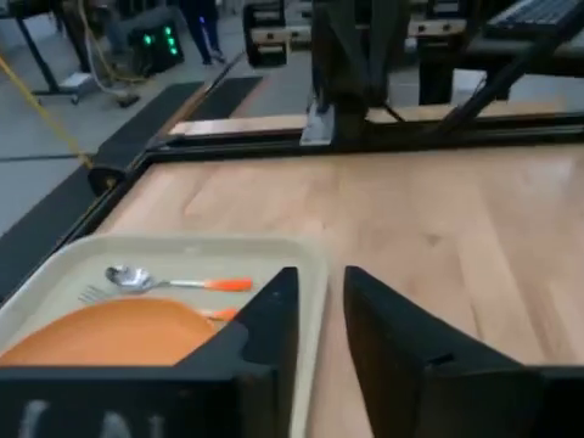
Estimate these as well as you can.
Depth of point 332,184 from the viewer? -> 584 millimetres
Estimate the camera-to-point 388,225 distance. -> 489 millimetres
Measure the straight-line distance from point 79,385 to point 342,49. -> 301 millimetres
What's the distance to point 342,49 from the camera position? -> 295 millimetres
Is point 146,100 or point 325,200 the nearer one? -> Point 325,200
